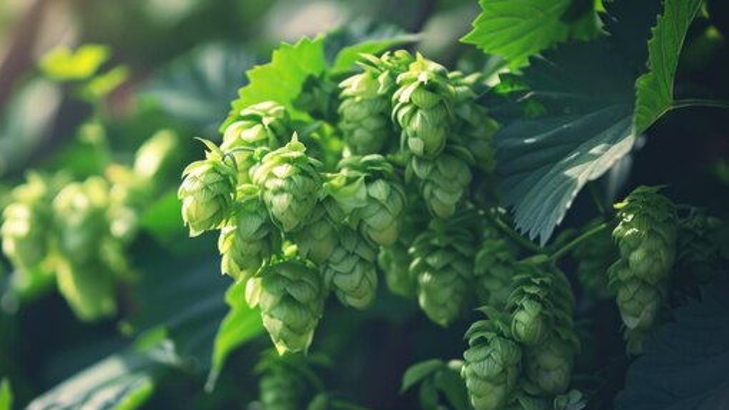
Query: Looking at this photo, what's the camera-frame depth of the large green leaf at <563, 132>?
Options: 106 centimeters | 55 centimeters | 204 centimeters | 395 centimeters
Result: 55 centimeters
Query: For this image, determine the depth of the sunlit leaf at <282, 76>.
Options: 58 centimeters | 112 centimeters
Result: 58 centimeters
